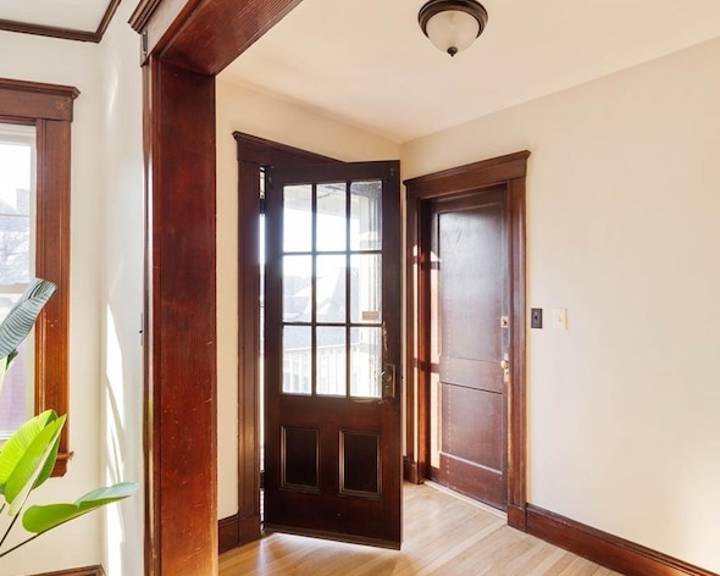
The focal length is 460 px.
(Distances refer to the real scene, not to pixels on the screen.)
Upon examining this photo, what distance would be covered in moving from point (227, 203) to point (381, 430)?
4.95 feet

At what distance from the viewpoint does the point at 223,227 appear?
2.51 metres

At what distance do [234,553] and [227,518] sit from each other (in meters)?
0.18

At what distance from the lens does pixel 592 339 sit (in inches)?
97.4

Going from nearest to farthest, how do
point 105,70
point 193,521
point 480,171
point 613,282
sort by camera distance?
point 193,521 < point 105,70 < point 613,282 < point 480,171

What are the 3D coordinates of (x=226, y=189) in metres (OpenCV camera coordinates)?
(-0.74, -0.54, 2.52)

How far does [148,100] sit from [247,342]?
144cm

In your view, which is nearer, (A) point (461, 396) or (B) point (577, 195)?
(B) point (577, 195)

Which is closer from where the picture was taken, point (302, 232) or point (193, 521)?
point (193, 521)

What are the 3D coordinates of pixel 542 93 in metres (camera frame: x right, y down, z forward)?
(1.05, -1.12, 2.68)

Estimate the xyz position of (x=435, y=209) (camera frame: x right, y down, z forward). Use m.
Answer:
(0.55, -0.58, 3.41)

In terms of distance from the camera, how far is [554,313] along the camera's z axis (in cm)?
263

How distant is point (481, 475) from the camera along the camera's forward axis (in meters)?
3.05

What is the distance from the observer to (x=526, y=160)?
278cm

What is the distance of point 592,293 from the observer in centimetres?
248

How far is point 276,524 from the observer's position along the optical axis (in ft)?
8.62

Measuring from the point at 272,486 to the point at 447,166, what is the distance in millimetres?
2365

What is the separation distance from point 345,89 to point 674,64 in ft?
5.33

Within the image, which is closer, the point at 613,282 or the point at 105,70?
the point at 105,70

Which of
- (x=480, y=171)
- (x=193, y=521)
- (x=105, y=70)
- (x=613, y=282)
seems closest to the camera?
(x=193, y=521)

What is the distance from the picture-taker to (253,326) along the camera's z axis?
102 inches

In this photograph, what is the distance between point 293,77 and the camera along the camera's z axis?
97.8 inches

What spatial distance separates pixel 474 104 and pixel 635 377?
70.8 inches
